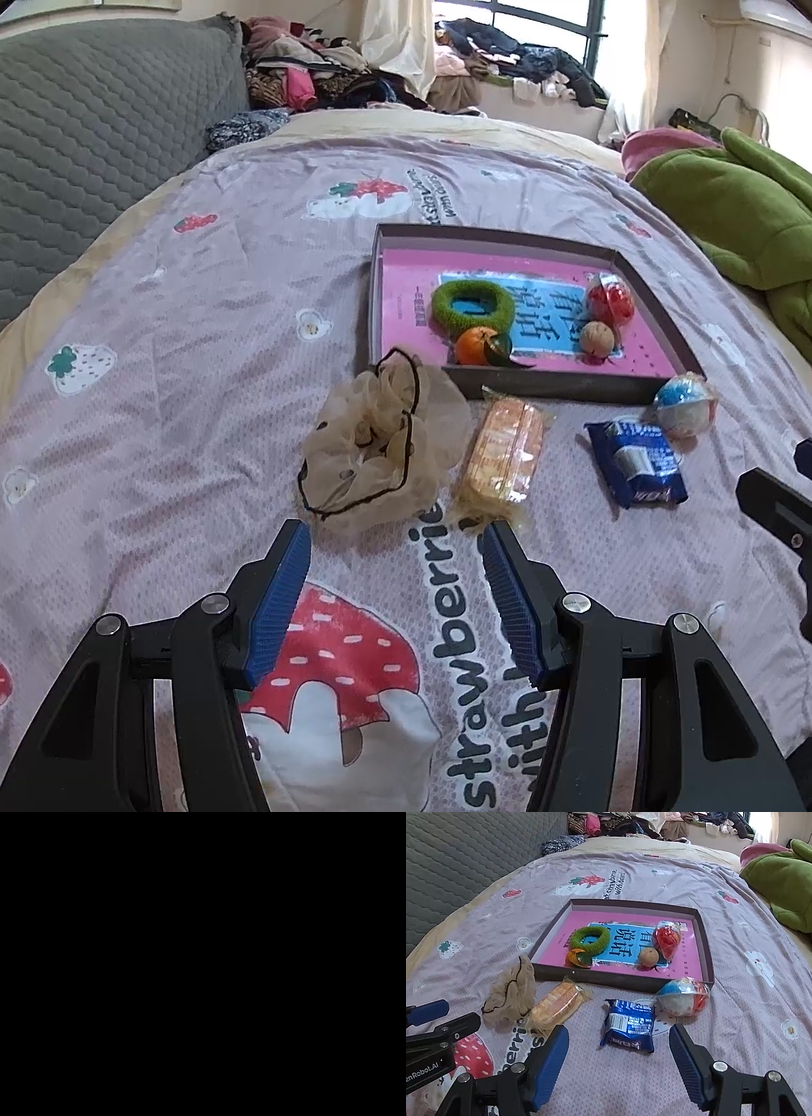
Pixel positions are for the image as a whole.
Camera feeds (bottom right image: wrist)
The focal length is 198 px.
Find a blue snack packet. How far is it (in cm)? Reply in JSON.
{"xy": [629, 1025], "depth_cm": 22.0}
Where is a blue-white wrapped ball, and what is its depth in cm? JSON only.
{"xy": [683, 998], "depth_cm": 22.6}
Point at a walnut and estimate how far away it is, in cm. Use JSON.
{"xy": [648, 956], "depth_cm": 30.6}
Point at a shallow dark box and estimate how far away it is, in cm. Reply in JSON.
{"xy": [622, 982], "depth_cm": 28.5}
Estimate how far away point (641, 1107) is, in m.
0.169
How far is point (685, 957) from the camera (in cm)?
33.6
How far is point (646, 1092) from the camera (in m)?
0.182
